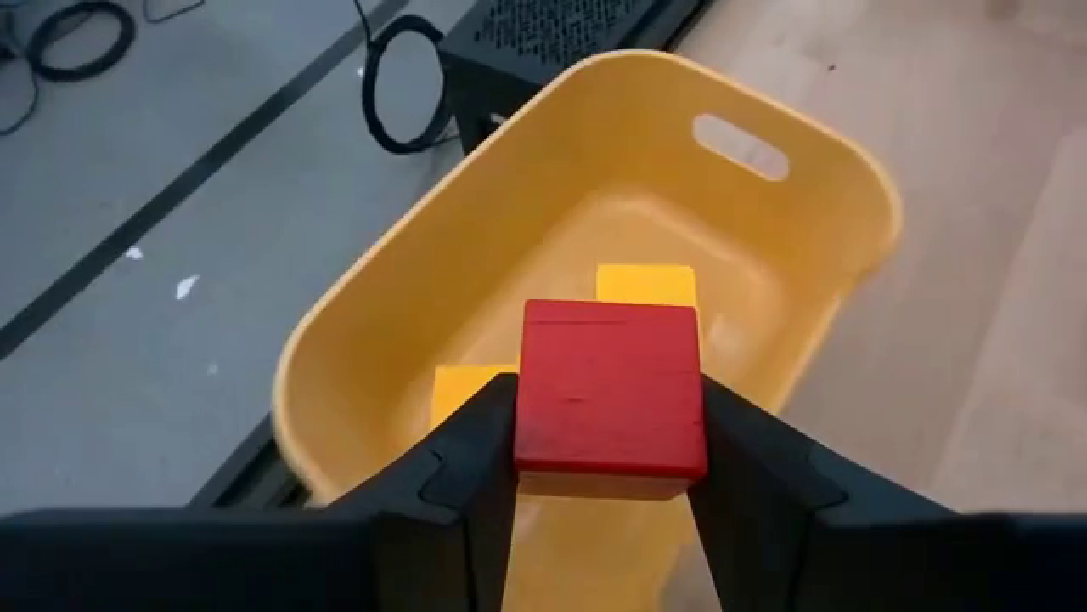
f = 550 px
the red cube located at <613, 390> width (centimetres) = 3.1
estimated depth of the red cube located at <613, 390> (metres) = 0.093
